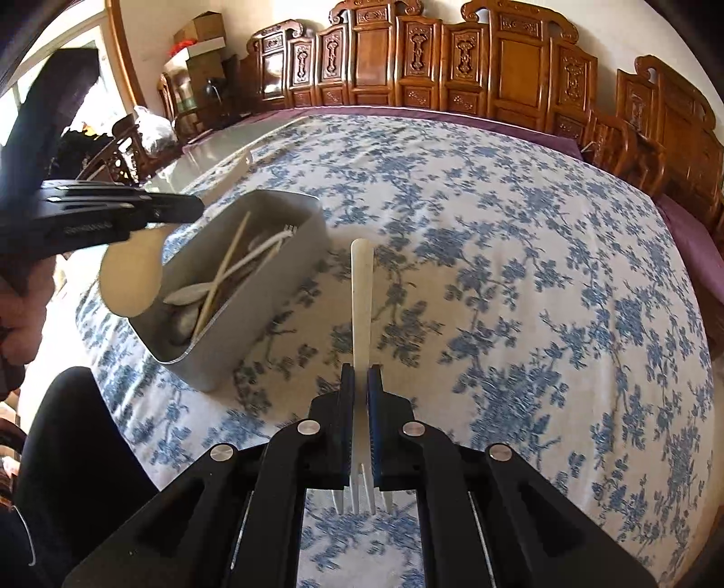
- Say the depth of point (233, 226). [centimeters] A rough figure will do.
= 29
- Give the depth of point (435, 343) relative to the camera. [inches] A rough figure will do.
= 8
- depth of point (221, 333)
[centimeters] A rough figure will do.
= 19
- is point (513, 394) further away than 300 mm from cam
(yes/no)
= No
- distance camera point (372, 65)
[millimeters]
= 1001
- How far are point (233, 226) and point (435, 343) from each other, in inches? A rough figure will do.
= 10
